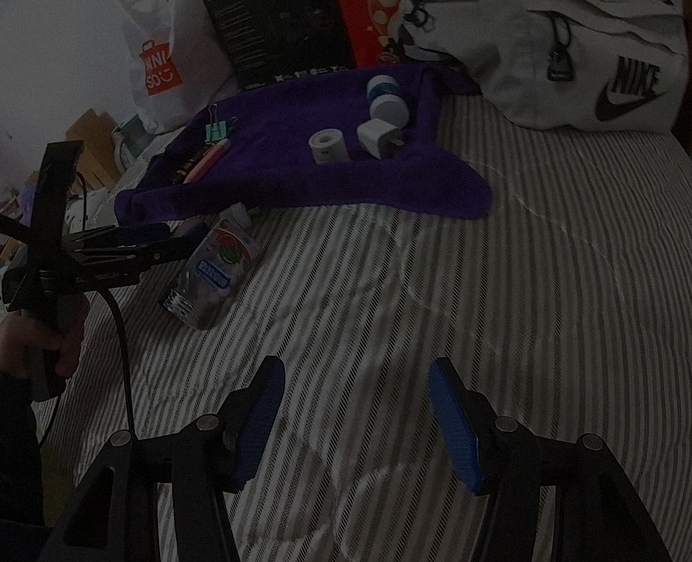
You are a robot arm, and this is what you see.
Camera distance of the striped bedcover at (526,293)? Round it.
around 16 cm
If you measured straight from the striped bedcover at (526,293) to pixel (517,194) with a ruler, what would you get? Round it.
around 9 cm
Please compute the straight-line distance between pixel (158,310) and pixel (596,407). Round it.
around 32 cm
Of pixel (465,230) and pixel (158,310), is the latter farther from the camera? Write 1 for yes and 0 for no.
1
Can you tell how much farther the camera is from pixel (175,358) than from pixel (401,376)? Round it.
around 4 cm
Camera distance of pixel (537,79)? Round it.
around 19 cm
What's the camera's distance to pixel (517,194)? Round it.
around 20 cm
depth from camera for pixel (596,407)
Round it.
around 11 cm
